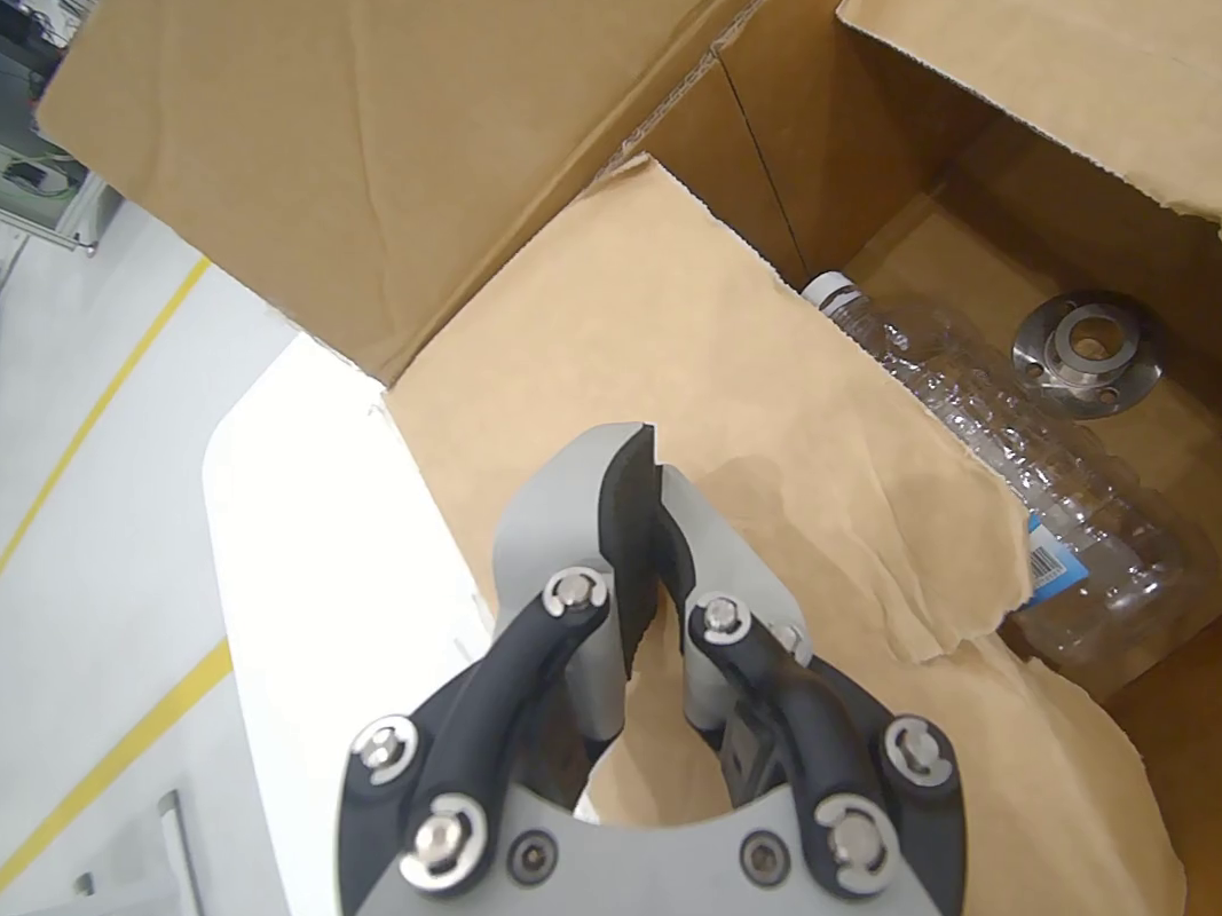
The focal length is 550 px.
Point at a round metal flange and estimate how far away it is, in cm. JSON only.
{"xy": [1085, 355], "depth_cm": 22.2}
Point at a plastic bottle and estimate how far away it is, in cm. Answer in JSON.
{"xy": [1116, 574], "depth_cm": 17.3}
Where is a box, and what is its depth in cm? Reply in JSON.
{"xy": [357, 133], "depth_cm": 15.1}
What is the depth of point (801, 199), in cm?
22.1
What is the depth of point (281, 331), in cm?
160.9
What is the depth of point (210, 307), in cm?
182.9
